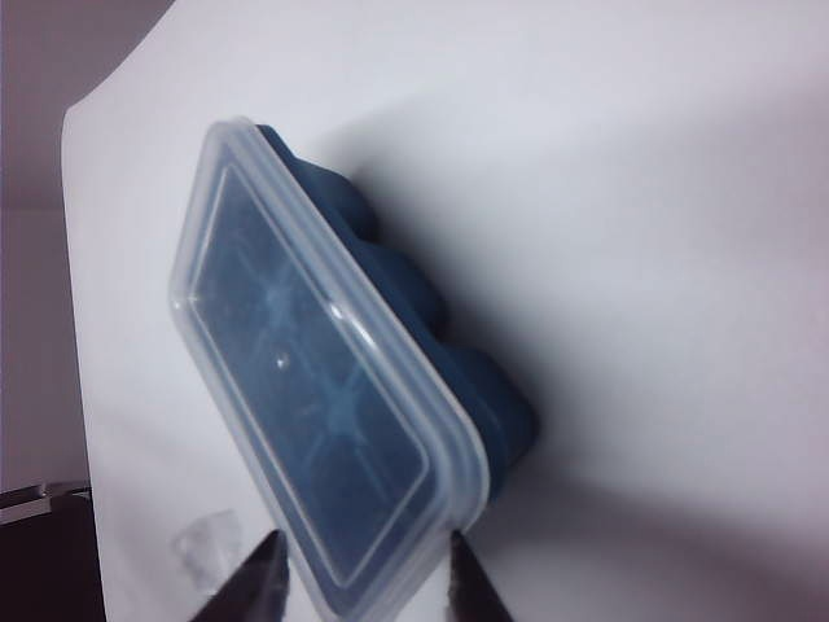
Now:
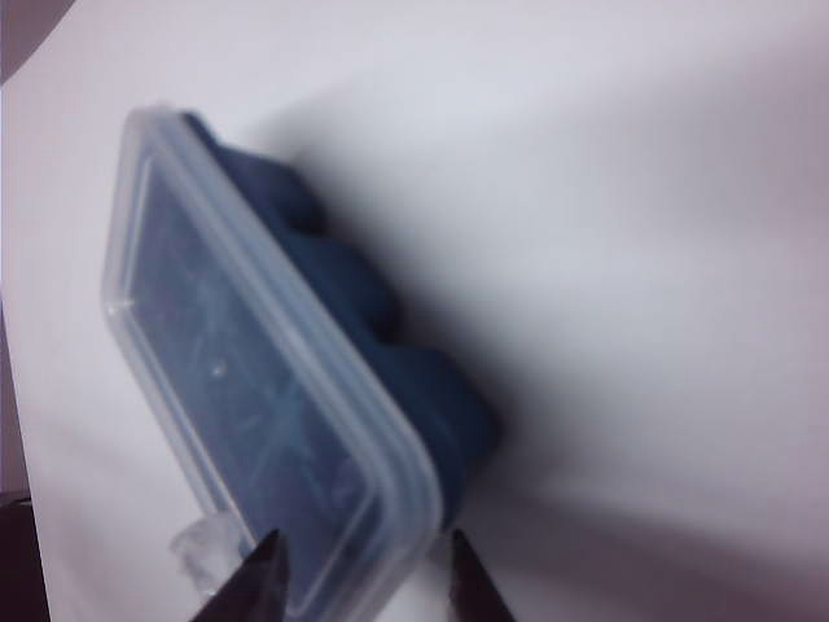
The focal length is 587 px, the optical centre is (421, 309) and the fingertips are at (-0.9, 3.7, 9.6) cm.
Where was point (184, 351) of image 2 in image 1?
[247, 343]
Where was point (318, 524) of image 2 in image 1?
[370, 502]
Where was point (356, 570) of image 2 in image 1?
[409, 540]
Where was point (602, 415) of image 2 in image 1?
[631, 411]
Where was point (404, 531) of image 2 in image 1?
[456, 504]
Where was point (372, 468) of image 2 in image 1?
[428, 448]
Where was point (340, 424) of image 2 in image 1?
[398, 409]
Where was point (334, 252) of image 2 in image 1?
[393, 258]
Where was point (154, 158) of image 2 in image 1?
[230, 168]
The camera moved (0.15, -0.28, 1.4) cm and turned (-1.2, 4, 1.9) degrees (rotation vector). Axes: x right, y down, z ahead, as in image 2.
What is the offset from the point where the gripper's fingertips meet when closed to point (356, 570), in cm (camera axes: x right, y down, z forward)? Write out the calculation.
Same point in image 1: (409, 540)
Lens distortion: small
With the camera's turn undone = (409, 540) rotated by (1.2, -4, -1.9) degrees = (376, 528)
Parallax in y = 528 - 570 = -42 px
Pixels from centre = 528 - 309 = 219 px
Depth = (focal length × move down - pixels from centre × move ahead) / parallax = (587 × (-0.28) - 219 × 1.4) / (-42) = (-164.36 - 306.6) / (-42) = -470.96 / (-42) = 11.2 cm
Right of the camera = (x - centre x) × depth / focal length = (356 - 421) × 11.2 / 587 = -1.2 cm
Down from the camera = (y - centre y) × depth / focal length = (570 - 309) × 11.2 / 587 = 5.0 cm
From the fingertips = (right, down, depth) - fingertips = (-1.2, 5.0, 11.2) - (-0.9, 3.7, 9.6) = (-0.3, 1.3, 1.6) cm
Would closing now pinch that exact spot? no
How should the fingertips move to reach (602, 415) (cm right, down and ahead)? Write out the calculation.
Same point in image 1: (631, 411)
Lens distortion: small
With the camera's turn undone = (631, 411) rotated by (1.2, -4, -1.9) degrees = (588, 390)
Parallax in y = 390 - 415 = -25 px
Pixels from centre = 390 - 309 = 81 px
Depth = (focal length × move down - pixels from centre × move ahead) / parallax = (587 × (-0.28) - 81 × 1.4) / (-25) = (-164.36 - 113.4) / (-25) = -277.76 / (-25) = 11.1 cm
Right of the camera = (x - centre x) × depth / focal length = (602 - 421) × 11.1 / 587 = 3.4 cm
Down from the camera = (y - centre y) × depth / focal length = (415 - 309) × 11.1 / 587 = 2.0 cm
From the fingertips = (right, down, depth) - fingertips = (3.4, 2.0, 11.1) - (-0.9, 3.7, 9.6) = (4.3, -1.7, 1.5) cm
Would closing now pinch that exact spot? no
